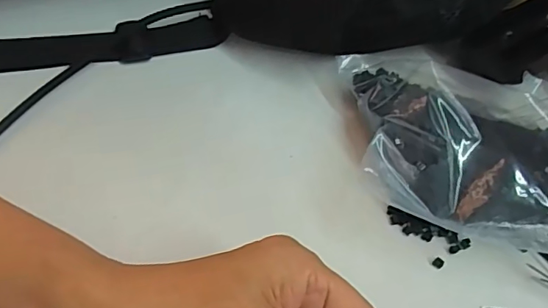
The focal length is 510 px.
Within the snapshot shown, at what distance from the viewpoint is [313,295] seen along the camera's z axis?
20.7cm

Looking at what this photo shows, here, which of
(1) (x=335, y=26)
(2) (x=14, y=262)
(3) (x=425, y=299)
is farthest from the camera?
(1) (x=335, y=26)

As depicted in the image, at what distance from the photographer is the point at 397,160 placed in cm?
28.2

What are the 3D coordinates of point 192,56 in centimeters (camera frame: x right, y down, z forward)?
(-5.4, -6.4, 34.1)

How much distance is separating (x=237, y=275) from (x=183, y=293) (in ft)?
0.073

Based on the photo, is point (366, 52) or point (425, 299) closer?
point (425, 299)

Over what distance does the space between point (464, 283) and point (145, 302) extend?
0.579 feet

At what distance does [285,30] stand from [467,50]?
0.416ft

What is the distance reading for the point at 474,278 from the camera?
278 mm

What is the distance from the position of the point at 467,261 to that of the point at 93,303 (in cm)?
20.0

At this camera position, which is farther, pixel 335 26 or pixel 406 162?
pixel 335 26

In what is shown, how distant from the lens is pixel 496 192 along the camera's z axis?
0.920 ft

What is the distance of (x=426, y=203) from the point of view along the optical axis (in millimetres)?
277

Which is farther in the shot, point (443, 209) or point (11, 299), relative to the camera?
point (443, 209)

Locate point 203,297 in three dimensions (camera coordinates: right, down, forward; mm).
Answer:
(-27, 54, 189)

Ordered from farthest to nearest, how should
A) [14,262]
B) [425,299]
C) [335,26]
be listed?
1. [335,26]
2. [425,299]
3. [14,262]

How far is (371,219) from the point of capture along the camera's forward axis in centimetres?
29.0

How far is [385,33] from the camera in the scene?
0.326m

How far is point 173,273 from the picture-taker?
199 mm

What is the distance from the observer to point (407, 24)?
327 millimetres

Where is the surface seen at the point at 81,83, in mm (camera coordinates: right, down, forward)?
(-119, -43, 313)

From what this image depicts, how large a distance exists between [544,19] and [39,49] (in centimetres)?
36.0

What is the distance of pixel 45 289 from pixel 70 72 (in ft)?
0.545
